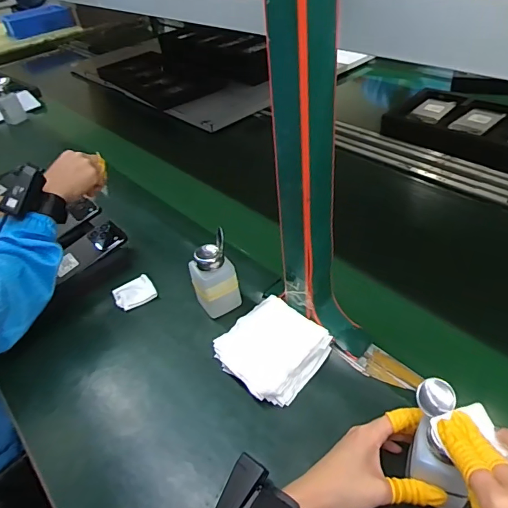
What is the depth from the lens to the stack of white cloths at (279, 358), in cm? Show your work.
Edge pixels: (237, 319), (310, 379)
Actual span parallel to the image plane ≈ 12.1 cm
Span in the image = √((310 − 237)² + (379 − 319)²) = 94 px
Focal length ≈ 420 px
Depth = focal length × actual span / span in the image = 420 × 12.1 / 94 = 54.1 cm
